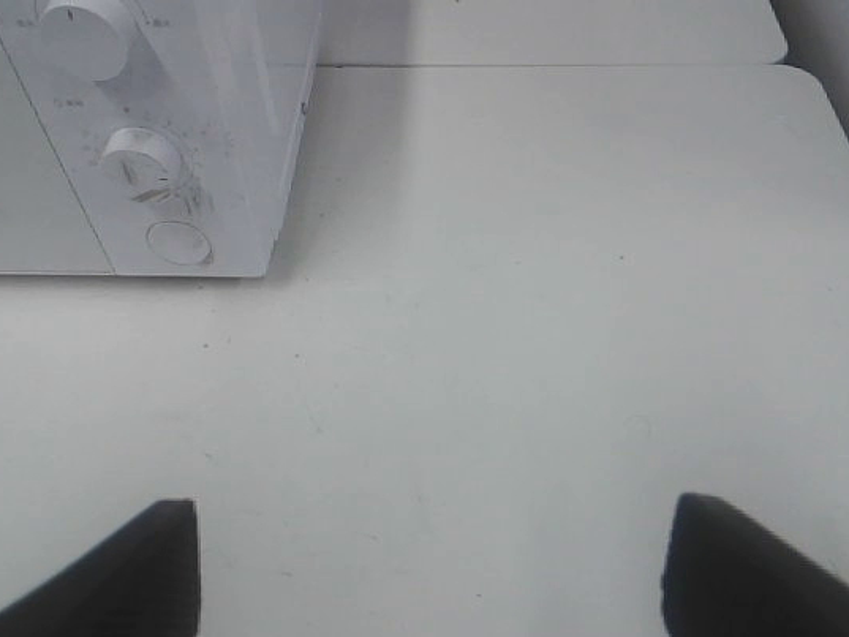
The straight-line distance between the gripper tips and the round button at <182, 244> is 15.0 in.
